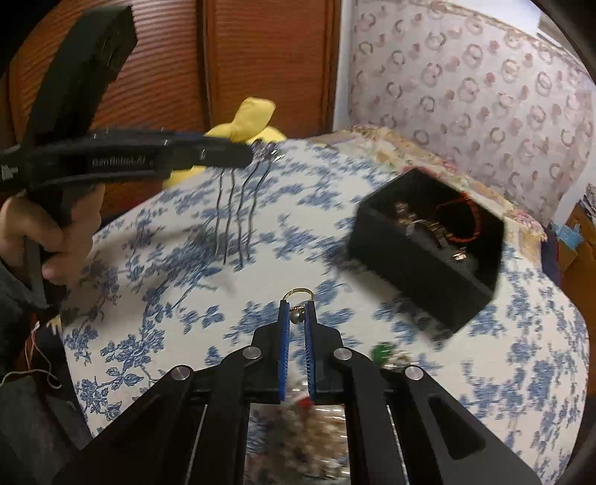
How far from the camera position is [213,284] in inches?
7.33

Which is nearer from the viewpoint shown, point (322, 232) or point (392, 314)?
point (392, 314)

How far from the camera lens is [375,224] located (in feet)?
0.546

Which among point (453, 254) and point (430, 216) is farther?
point (430, 216)

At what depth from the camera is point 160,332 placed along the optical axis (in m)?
0.152

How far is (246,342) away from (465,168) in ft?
6.969

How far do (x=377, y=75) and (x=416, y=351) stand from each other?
221.6 centimetres

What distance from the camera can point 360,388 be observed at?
0.061 m

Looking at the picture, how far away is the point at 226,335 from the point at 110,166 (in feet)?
0.440

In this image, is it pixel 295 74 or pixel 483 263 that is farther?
pixel 295 74

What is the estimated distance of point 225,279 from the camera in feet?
0.624

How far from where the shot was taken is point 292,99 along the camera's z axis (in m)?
0.940

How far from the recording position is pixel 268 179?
0.304 metres

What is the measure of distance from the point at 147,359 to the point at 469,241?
0.330 m

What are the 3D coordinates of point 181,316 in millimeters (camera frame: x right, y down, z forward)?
(-93, 52, 164)

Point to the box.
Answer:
(428, 243)

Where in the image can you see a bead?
(297, 316)

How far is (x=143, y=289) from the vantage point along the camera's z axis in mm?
178

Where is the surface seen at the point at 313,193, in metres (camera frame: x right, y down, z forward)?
(0.021, -0.073, 0.281)
